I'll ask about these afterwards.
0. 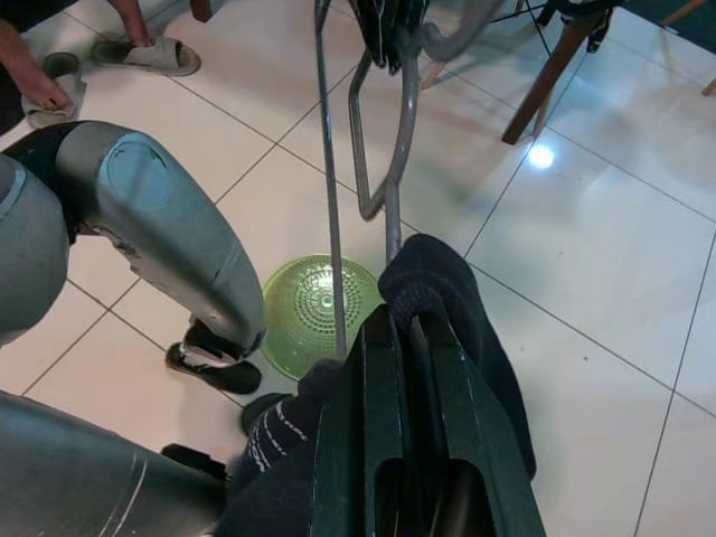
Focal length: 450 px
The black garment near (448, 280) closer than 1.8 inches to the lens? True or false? False.
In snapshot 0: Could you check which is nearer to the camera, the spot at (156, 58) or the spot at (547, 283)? The spot at (547, 283).
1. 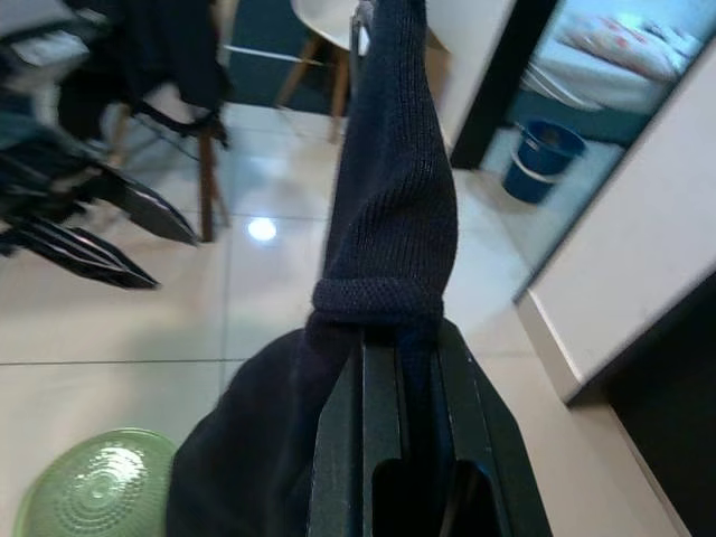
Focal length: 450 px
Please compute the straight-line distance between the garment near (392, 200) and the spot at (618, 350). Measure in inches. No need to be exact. 40 inches.
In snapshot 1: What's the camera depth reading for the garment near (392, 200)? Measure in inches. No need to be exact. 4 inches.
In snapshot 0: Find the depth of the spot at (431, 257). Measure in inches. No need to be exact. 5 inches.
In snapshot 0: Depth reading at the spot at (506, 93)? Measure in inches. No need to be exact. 47 inches.
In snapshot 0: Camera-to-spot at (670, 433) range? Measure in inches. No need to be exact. 33 inches.
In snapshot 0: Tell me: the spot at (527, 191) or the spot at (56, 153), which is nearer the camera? The spot at (56, 153).
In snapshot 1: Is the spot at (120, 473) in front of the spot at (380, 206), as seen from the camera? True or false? False.
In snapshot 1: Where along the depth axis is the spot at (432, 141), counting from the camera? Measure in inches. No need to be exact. 4 inches.
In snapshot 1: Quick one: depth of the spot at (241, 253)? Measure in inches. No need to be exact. 48 inches.
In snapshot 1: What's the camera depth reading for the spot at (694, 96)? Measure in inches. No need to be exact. 32 inches.
